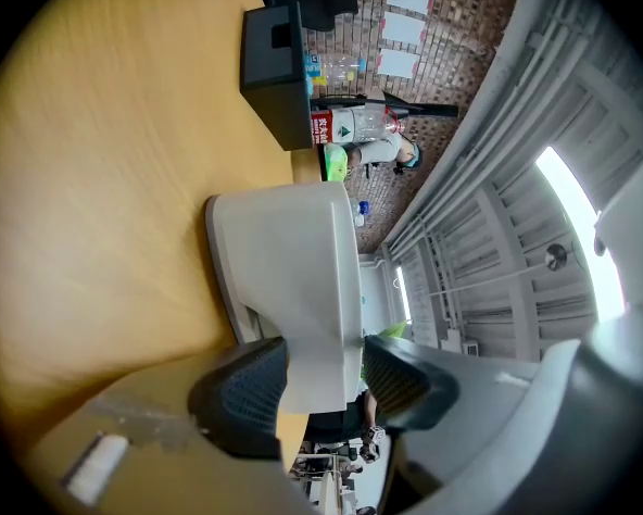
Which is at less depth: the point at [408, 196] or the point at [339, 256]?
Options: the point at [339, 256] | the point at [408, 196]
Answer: the point at [339, 256]
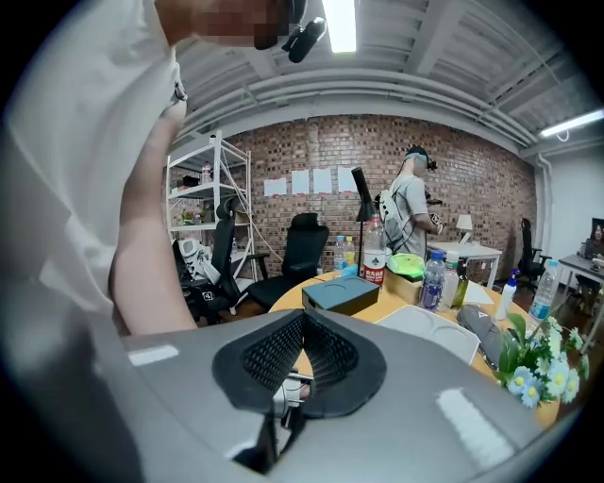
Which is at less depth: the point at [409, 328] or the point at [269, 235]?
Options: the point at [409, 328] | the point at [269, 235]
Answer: the point at [409, 328]
